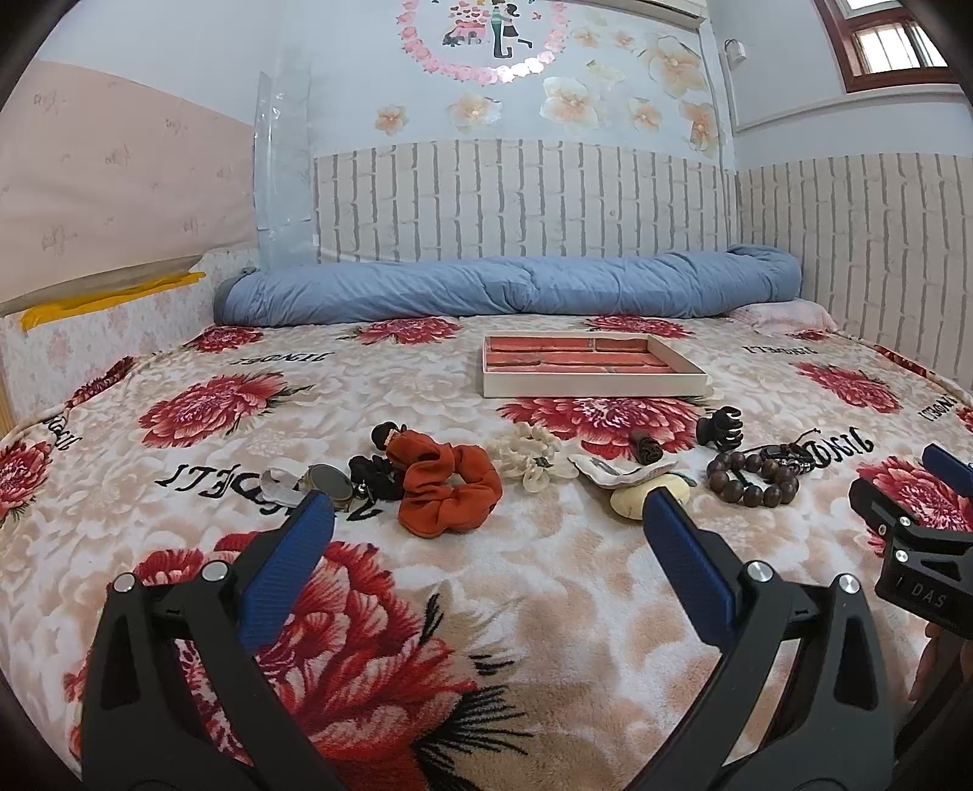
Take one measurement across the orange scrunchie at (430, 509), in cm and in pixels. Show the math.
Actual size ≈ 6.2 cm
Opposite edges: (439, 444), (455, 531)
Size in pixels = √((455 - 439)² + (531 - 444)²) = 88 px
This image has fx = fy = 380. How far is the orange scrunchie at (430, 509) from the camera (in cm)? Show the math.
Depth = focal length · actual size / size in pixels = 380 · 6.2 / 88 = 26.8 cm
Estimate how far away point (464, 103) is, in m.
1.156
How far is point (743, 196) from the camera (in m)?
1.235
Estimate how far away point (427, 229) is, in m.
1.340
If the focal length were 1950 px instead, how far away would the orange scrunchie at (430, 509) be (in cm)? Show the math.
Depth = focal length · actual size / size in pixels = 1950 · 6.2 / 88 = 137.4 cm
